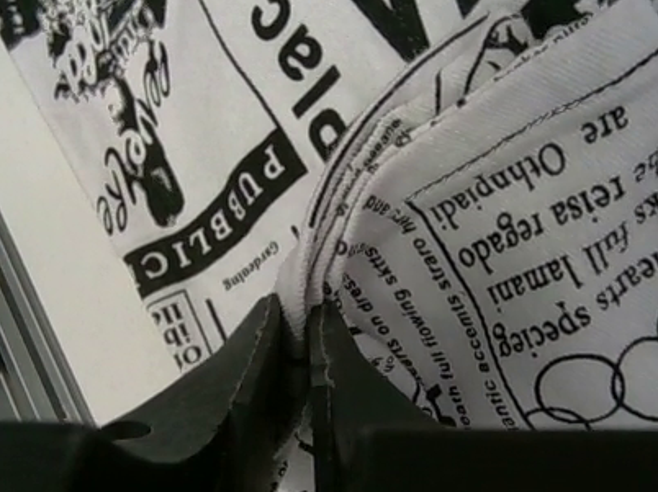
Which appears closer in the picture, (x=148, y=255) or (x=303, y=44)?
(x=303, y=44)

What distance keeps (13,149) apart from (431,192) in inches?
10.54

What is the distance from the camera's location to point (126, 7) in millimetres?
238

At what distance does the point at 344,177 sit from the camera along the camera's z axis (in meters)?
0.14

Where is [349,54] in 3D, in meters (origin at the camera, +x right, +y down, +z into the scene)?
(0.006, -0.054, 0.179)

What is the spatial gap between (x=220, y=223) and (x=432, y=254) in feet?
0.33

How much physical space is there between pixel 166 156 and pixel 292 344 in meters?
0.12

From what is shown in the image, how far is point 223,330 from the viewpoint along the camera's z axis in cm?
22.7

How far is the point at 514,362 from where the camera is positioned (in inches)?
5.91

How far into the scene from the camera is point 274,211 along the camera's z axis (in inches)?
8.09

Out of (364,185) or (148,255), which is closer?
(364,185)

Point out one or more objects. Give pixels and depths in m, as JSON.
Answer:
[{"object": "trousers", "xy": [521, 254], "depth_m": 0.143}]

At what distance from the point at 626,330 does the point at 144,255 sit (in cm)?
16.6

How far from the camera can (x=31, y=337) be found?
33.3 centimetres

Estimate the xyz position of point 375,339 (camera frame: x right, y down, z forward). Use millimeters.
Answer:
(11, 22, 155)

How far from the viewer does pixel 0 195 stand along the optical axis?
0.34 m

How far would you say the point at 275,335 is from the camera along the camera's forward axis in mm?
131

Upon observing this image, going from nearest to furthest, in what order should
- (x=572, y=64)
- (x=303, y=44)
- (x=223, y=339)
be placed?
(x=572, y=64)
(x=303, y=44)
(x=223, y=339)
